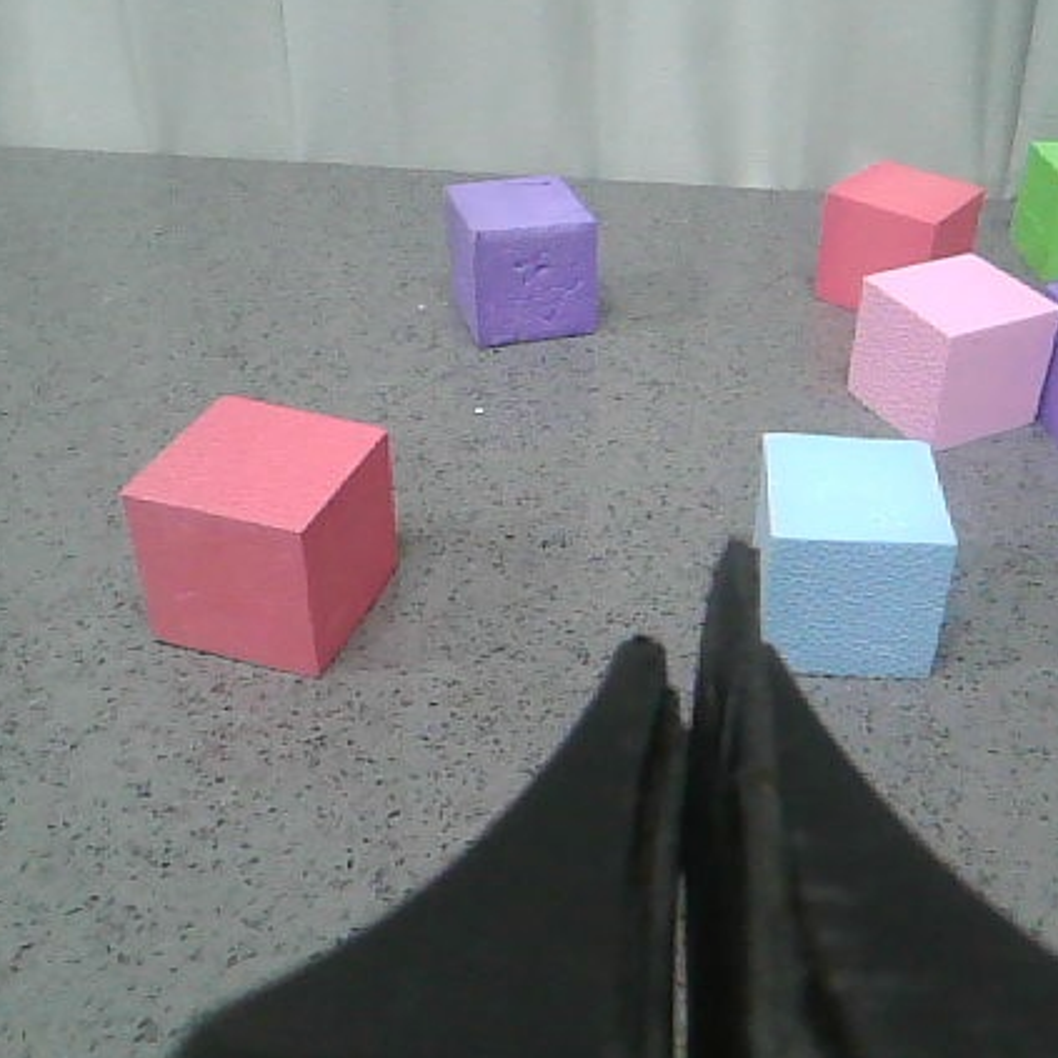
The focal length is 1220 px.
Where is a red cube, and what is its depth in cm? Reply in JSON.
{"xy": [261, 516], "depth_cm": 37.1}
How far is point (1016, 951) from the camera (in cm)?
6.9
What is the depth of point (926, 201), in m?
0.614
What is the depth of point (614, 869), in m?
0.077
